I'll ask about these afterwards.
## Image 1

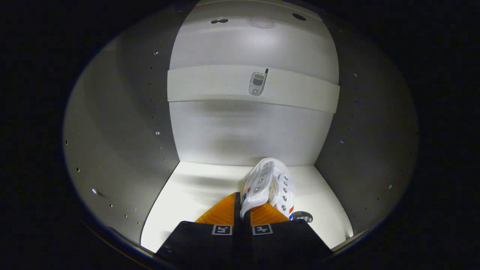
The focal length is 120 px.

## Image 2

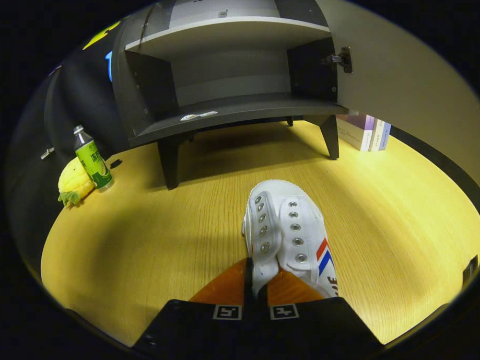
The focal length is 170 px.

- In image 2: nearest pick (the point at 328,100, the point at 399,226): point at 399,226
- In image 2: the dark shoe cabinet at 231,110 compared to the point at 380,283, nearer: point at 380,283
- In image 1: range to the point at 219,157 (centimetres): 25.9
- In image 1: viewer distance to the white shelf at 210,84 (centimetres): 18.4
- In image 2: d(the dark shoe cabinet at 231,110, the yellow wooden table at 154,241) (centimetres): 22.6
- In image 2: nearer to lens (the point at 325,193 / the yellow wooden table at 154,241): yellow wooden table at 154,241
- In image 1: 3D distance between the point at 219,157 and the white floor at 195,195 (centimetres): 10.7
